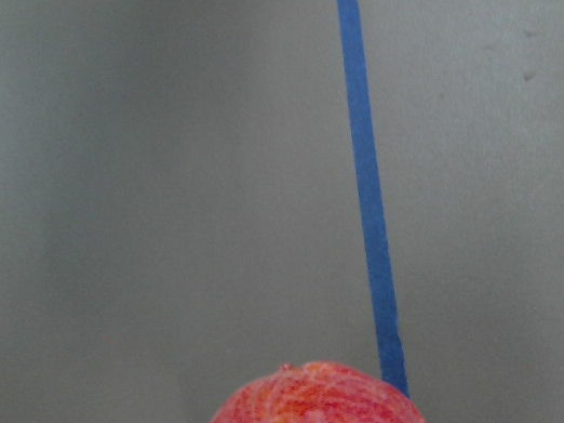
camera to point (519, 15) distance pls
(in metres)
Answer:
roughly 0.233 m
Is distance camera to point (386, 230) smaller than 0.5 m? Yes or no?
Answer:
yes
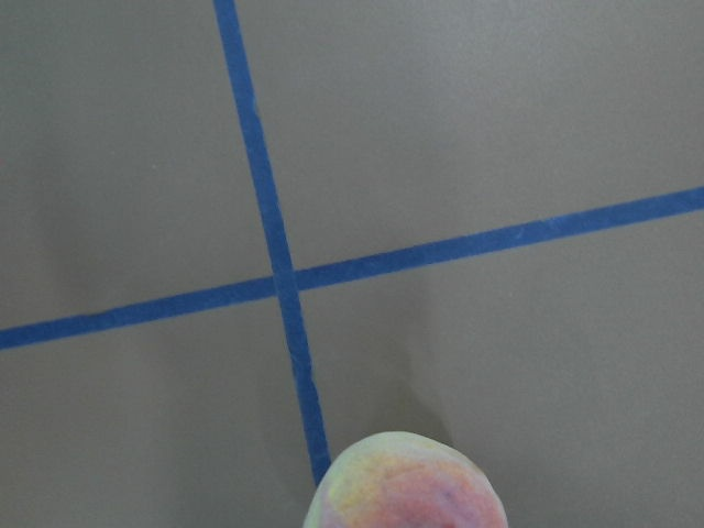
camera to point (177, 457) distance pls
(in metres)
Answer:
roughly 0.246 m
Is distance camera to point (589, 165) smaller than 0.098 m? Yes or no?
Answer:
no
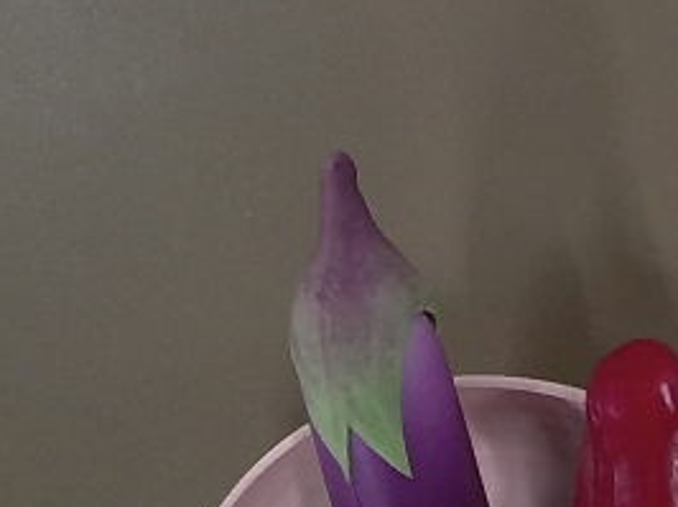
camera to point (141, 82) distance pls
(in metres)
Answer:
roughly 0.366 m
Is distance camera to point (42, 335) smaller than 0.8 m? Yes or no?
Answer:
yes
